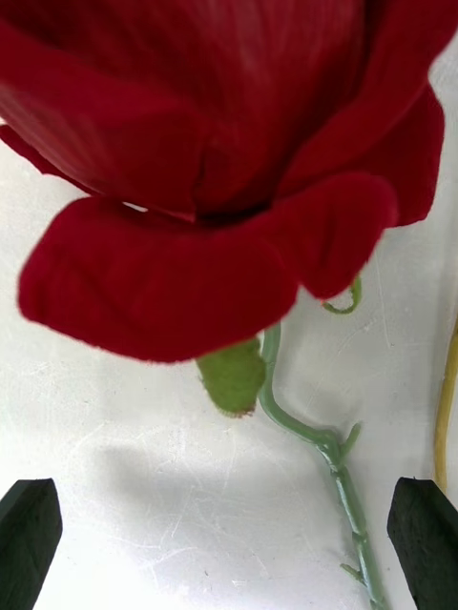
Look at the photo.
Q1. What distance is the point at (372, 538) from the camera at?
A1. About 12.8 centimeters from the camera.

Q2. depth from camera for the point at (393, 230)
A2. The camera is 9.2 centimeters from the point at (393, 230).

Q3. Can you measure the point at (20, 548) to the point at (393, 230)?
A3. The distance is about 11.5 centimeters.

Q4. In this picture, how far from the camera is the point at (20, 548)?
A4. Maybe 8.3 centimeters.

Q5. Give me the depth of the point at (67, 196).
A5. The camera is 9.7 centimeters from the point at (67, 196).

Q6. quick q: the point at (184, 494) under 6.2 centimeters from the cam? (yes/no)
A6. No

